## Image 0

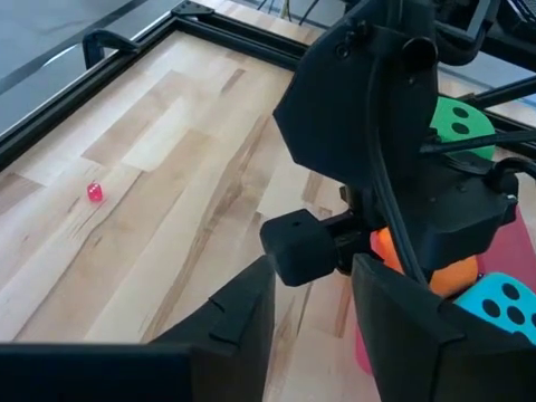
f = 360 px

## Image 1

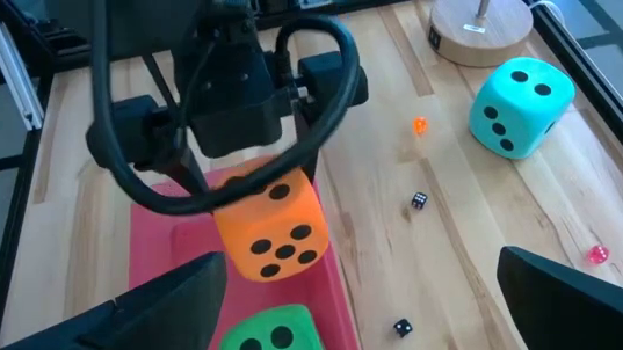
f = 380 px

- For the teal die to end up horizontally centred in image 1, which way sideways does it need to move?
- left
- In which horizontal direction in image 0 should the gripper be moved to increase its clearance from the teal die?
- left
